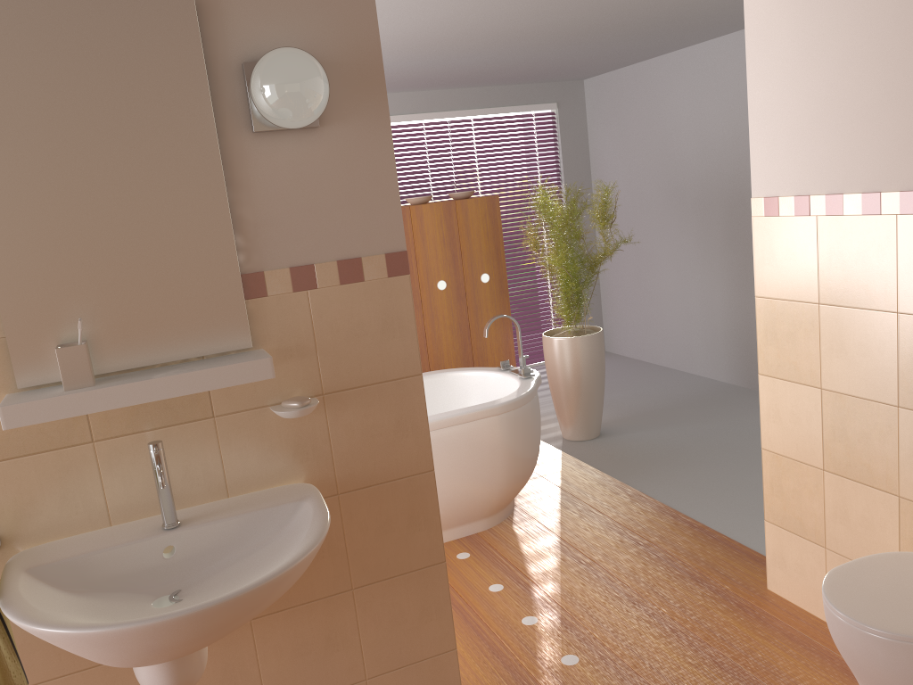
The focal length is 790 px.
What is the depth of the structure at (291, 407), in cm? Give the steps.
Edge pixels: (270, 409), (319, 402)
Real size ≈ 11.9 cm
Size in the image = sqrt((319 - 270)^2 + (409 - 402)^2) = 49 px
Distance from the camera = focal length * real size / size in the image = 790 * 11.9 / 49 = 191.9 cm
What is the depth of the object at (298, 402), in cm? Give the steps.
Edge pixels: (281, 403), (311, 401)
Real size ≈ 7.4 cm
Size in the image = sqrt((311 - 281)^2 + (403 - 401)^2) = 30 px
Distance from the camera = focal length * real size / size in the image = 790 * 7.4 / 30 = 194.9 cm
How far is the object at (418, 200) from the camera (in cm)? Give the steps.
Edge pixels: (405, 201), (432, 198)
Real size ≈ 15.7 cm
Size in the image = sqrt((432 - 405)^2 + (201 - 198)^2) = 27 px
Distance from the camera = focal length * real size / size in the image = 790 * 15.7 / 27 = 459.4 cm
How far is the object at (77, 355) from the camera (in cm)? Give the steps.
Edge pixels: (79, 319), (93, 385)
Real size ≈ 14.3 cm
Size in the image = sqrt((93 - 79)^2 + (385 - 319)^2) = 67 px
Distance from the camera = focal length * real size / size in the image = 790 * 14.3 / 67 = 168.6 cm
